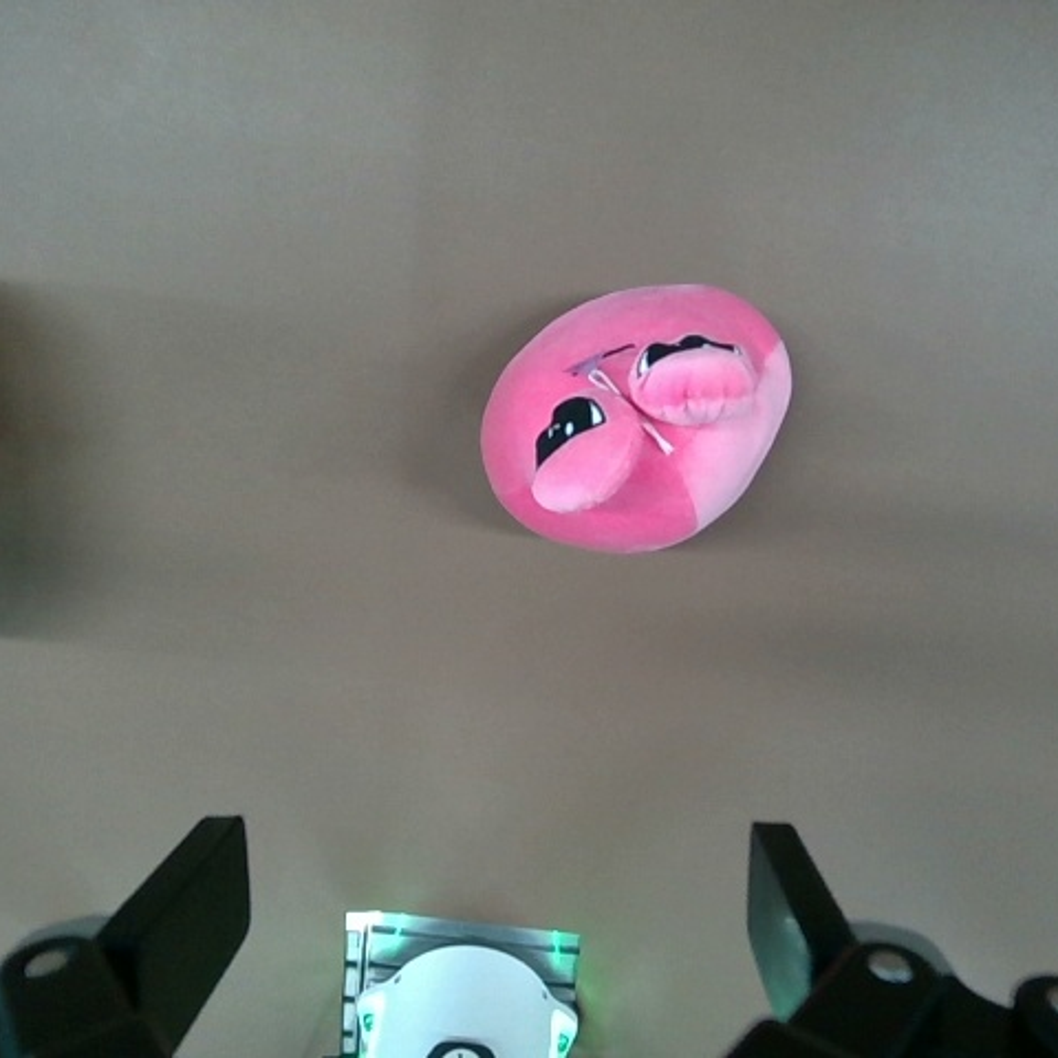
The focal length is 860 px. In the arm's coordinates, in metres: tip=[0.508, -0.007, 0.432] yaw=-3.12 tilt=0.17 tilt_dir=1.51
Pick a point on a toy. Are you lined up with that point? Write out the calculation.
Toy: pixel (631, 424)
Spot straight below the gripper: (543, 510)
Gap right in the picture: about 0.040 m
Gap up in the picture: about 0.041 m
Picture right, in the arm's axes = (cos(yaw), sin(yaw)) = (cos(-3.12), sin(-3.12)) = (-1.000, -0.022)
Picture up, in the arm's axes = (-sin(yaw), cos(yaw)) = (0.022, -1.000)
Move = gap right * picture right + gap up * picture up = 0.040 * (-1.000, -0.022) + 0.041 * (0.022, -1.000) = (-0.039, -0.042) m
New position = tip + move = (0.508, -0.007) + (-0.039, -0.042) = (0.469, -0.049) m
Distance to move = sqrt((-0.039)^2 + (-0.042)^2) = 0.057 m
Lined up (within 0.02 m)? 0.057 >= 0.02, so no
